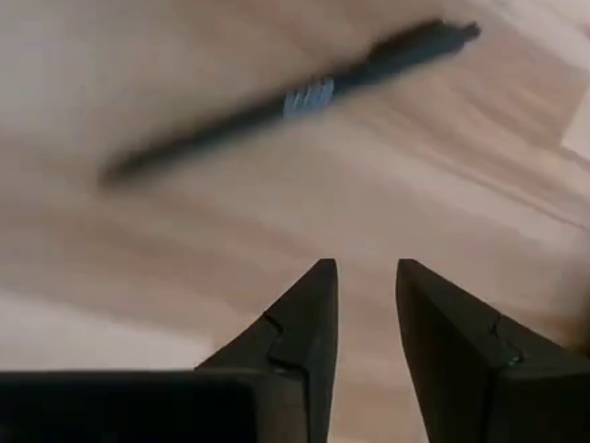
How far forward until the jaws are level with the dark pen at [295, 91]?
The dark pen at [295, 91]: 6.7 centimeters.

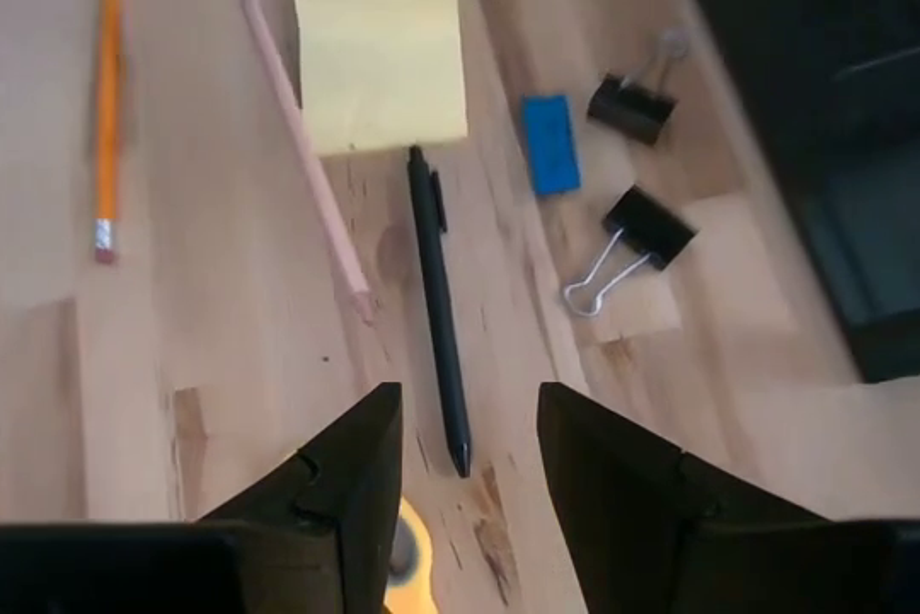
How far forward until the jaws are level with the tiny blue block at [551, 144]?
The tiny blue block at [551, 144]: 15.5 centimeters.

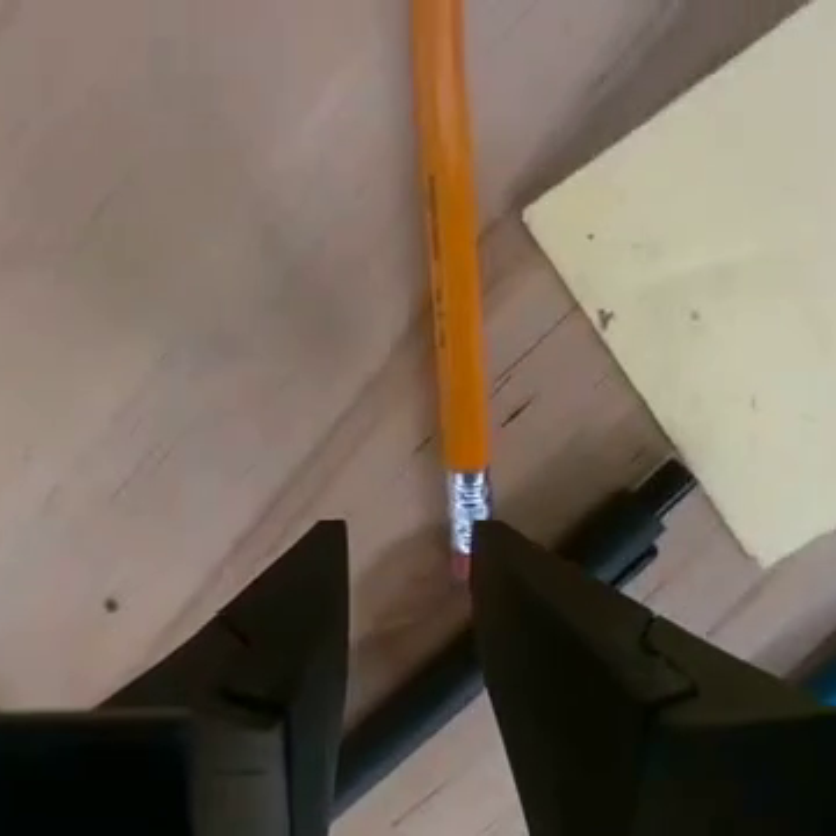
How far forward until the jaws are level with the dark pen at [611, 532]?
The dark pen at [611, 532]: 1.8 centimeters.

